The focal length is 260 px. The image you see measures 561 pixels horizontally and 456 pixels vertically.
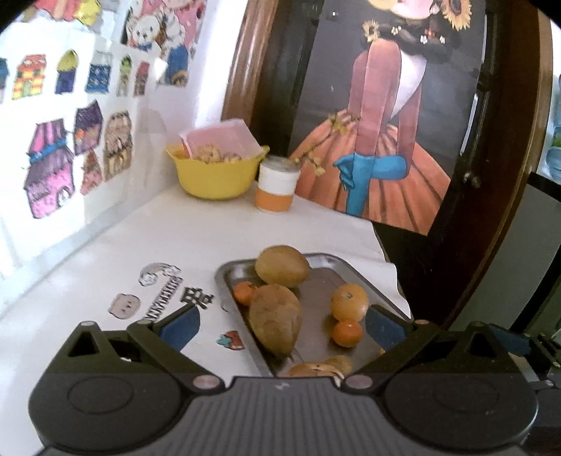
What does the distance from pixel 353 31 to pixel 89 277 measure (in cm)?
92.0

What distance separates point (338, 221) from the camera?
0.578 metres

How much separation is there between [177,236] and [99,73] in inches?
10.92

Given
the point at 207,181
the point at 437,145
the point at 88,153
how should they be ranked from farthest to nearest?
the point at 437,145
the point at 207,181
the point at 88,153

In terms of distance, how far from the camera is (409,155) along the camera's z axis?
0.774m

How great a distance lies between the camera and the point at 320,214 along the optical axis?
586 mm

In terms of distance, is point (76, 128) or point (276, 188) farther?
point (276, 188)

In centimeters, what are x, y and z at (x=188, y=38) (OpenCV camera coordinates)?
(-19.3, -42.6, 38.7)

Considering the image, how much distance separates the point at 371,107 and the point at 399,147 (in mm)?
166

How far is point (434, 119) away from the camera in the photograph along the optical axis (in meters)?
0.698

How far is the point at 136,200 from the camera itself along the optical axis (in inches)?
16.79

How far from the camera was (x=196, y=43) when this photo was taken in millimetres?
424

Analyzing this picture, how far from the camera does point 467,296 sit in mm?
735

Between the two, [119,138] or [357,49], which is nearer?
[119,138]

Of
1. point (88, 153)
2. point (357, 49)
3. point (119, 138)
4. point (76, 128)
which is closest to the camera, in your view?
point (76, 128)

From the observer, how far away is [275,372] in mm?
220

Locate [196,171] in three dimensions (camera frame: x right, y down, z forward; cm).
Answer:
(-15.9, -13.5, 45.5)

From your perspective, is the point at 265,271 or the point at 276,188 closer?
the point at 265,271

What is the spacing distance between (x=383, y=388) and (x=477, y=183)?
0.981 metres

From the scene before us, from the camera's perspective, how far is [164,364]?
6.4 cm

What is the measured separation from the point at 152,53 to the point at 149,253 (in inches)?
13.30

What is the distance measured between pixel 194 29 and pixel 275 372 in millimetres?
626

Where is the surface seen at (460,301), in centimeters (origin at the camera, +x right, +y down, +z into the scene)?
(64.9, 21.1, 77.1)
